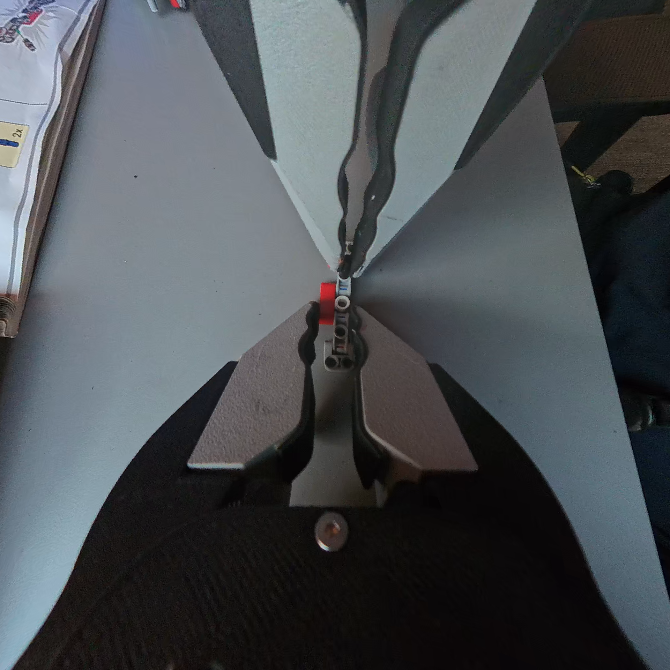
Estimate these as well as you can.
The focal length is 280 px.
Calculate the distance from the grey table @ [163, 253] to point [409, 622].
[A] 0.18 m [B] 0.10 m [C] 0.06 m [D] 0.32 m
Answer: A
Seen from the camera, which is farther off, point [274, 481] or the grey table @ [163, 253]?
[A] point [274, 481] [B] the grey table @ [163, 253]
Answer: B
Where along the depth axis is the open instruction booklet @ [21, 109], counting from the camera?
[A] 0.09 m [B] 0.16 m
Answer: B
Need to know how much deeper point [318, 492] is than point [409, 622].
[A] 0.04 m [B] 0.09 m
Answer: B
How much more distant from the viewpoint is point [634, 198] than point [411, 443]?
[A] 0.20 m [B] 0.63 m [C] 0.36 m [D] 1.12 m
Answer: A
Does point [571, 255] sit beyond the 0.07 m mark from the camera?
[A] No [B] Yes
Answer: B
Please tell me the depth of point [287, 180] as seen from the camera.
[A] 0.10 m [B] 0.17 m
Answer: A
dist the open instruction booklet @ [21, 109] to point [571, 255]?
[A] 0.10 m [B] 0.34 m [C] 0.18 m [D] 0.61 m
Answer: B
